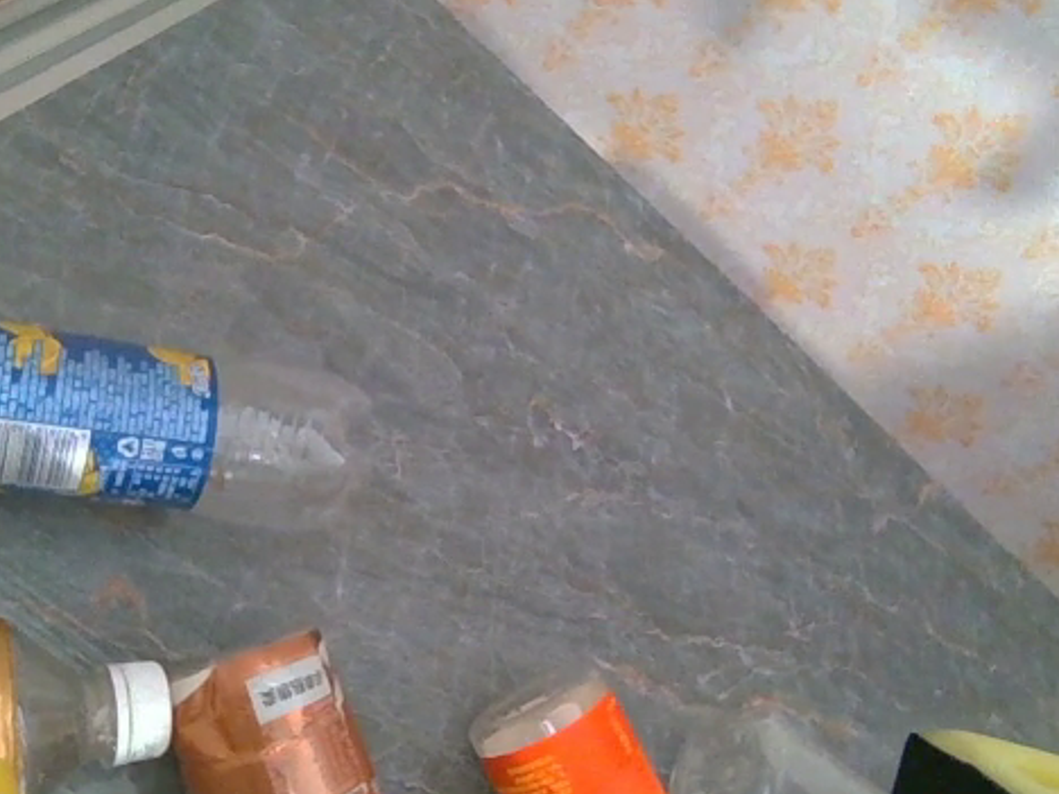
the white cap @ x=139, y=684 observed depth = 27 centimeters
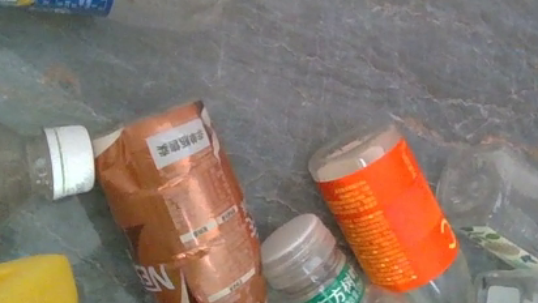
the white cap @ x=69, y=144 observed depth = 21 centimeters
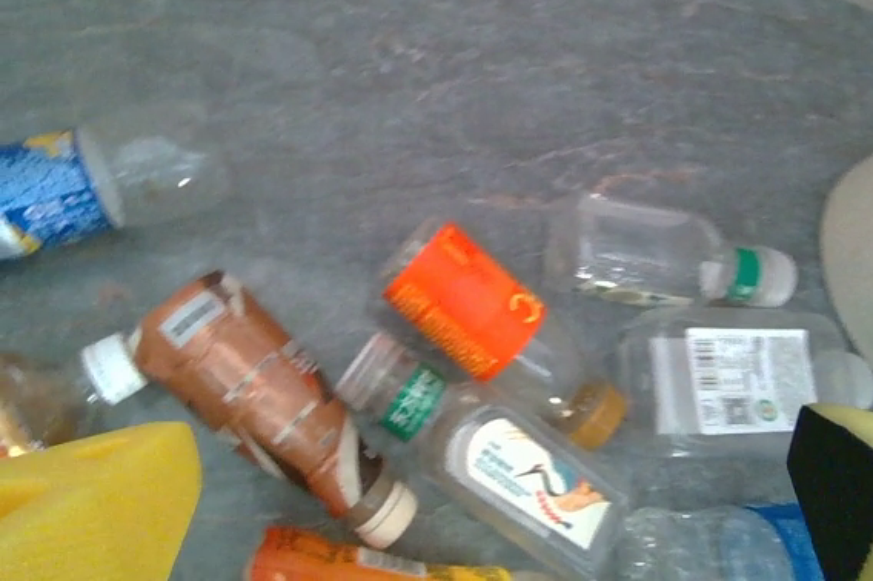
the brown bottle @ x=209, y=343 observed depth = 28 centimeters
